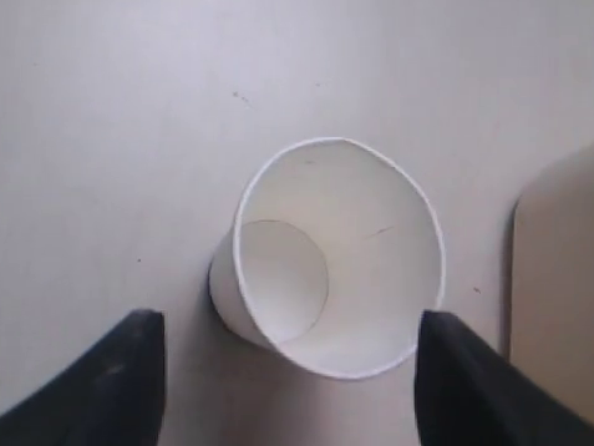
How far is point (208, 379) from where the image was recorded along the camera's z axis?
25.4 cm

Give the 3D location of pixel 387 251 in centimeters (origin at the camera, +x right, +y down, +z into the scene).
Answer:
(3.4, 1.0, 22.9)

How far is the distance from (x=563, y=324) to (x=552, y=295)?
0.015m

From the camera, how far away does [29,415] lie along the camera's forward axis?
0.080 m

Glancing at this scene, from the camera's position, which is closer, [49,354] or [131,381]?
[131,381]

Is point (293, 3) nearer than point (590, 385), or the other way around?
point (590, 385)

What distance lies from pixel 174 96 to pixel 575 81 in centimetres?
23.7

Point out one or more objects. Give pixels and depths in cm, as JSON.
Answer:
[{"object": "paper cup", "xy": [333, 253], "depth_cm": 26.7}, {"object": "bin wall", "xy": [573, 292], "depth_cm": 25.7}]

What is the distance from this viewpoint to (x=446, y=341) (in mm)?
104

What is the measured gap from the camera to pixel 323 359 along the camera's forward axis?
0.207 meters

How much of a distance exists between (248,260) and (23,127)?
10.9 cm

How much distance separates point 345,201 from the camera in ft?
0.779

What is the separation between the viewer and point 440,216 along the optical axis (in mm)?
309

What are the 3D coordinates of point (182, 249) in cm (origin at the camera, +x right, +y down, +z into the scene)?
(-4.9, 1.1, 26.4)

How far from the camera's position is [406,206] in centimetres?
21.8

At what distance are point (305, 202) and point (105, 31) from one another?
123 millimetres

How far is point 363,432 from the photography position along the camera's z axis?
26.8cm

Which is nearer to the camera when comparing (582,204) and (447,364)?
(447,364)
